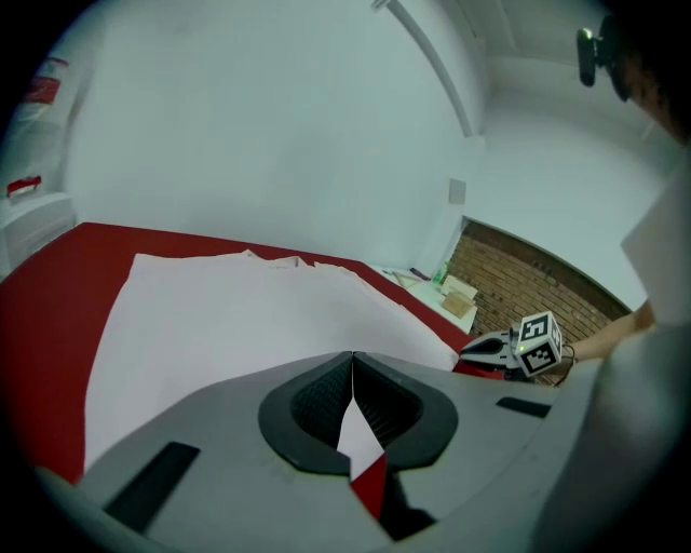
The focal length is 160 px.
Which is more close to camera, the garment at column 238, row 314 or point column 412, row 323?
The garment at column 238, row 314.
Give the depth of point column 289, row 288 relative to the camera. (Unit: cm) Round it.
35 centimeters.
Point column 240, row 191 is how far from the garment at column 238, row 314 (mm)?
422 millimeters.
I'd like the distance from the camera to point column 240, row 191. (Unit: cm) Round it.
42 centimeters.
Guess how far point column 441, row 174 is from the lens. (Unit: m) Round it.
1.01 meters.
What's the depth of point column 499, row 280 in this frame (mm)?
1091 millimeters.
